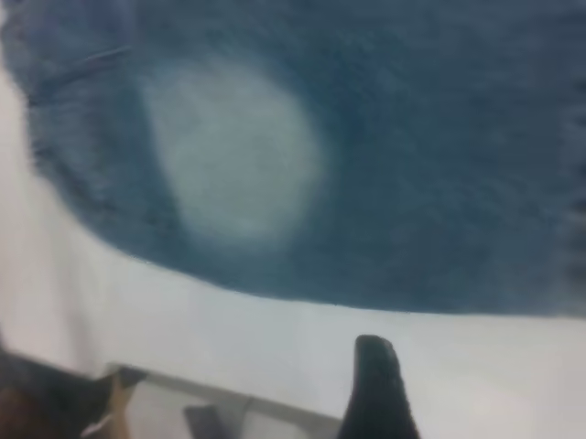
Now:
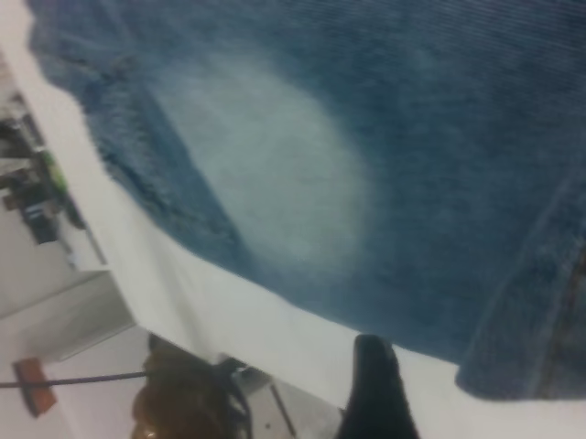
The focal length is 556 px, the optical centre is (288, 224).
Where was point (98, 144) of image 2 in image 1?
[34, 138]
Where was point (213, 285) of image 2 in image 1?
[125, 286]
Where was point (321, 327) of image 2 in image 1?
[238, 317]
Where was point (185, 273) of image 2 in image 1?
[93, 276]
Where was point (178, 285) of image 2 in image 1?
[78, 292]
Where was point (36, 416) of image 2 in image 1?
out of view
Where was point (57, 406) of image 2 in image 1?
out of view
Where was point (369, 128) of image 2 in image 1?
[331, 125]
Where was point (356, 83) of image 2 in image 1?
[329, 90]
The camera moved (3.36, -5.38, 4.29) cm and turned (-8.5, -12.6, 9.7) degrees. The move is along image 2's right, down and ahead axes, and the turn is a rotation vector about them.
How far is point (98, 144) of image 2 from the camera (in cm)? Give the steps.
Match in image 1: (34, 138)
Lens distortion: small
Corrected for the turn = (34, 138) rotated by (8.5, 12.6, -9.7) degrees = (148, 93)
Parallax in y = 93 − 144 = -51 px
Pixels from centre = 93 − 224 = -131 px
Depth = (focal length × move down − pixels from centre × move ahead) / parallax = (556 × (-5.38) − (-131) × 4.29) / (-51) = (-2991.28 − (-561.99)) / (-51) = -2429.29 / (-51) = 47.6 cm
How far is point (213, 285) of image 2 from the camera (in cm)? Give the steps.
Match in image 1: (125, 286)
Lens distortion: small
Corrected for the turn = (125, 286) rotated by (8.5, 12.6, -9.7) degrees = (257, 218)
Parallax in y = 218 − 285 = -67 px
Pixels from centre = 218 − 224 = -6 px
Depth = (focal length × move down − pixels from centre × move ahead) / parallax = (556 × (-5.38) − (-6) × 4.29) / (-67) = (-2991.28 − (-25.74)) / (-67) = -2965.54 / (-67) = 44.3 cm
